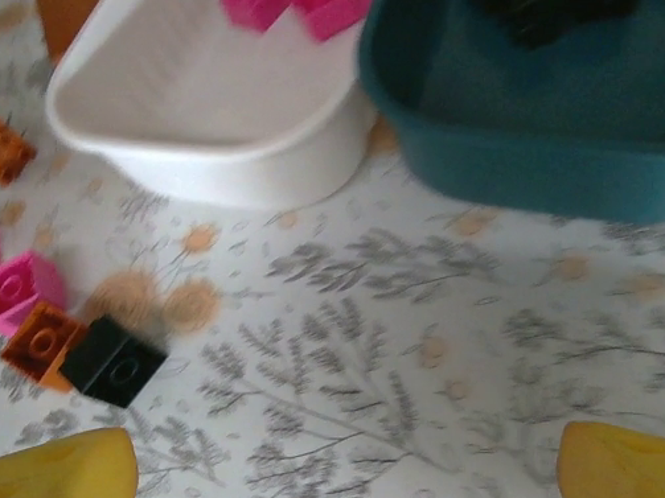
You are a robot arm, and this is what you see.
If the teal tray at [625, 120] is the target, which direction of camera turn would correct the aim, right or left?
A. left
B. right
B

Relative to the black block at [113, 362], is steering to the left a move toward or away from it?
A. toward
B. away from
A

